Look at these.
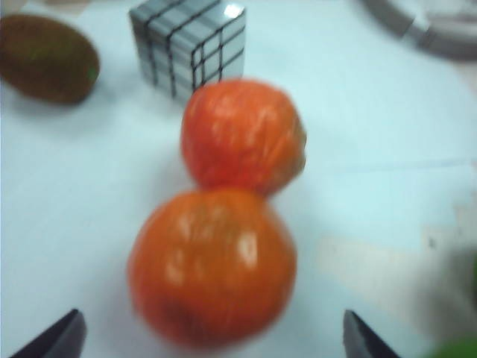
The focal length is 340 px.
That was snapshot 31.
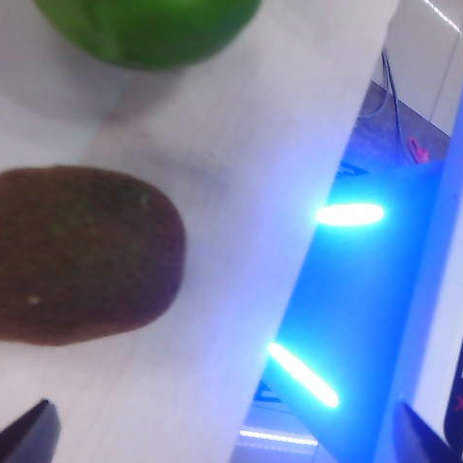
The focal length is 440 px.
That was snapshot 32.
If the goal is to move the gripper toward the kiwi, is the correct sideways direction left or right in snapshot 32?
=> left
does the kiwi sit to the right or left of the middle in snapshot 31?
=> left
